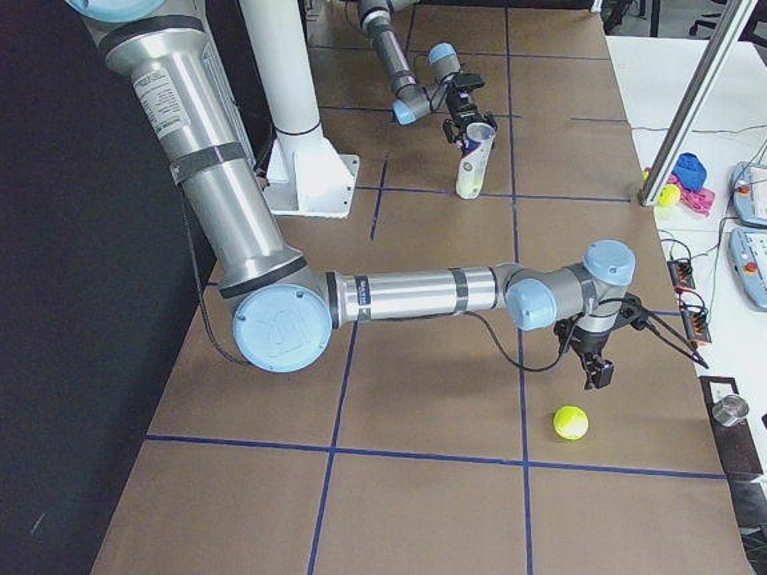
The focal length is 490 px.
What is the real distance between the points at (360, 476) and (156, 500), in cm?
40.0
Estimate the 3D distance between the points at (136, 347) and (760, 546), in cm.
140.9
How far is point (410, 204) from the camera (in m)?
1.448
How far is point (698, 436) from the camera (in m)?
1.039
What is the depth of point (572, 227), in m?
1.395
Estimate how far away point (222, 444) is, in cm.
103.1
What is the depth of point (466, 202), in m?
1.445
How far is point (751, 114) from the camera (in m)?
1.896
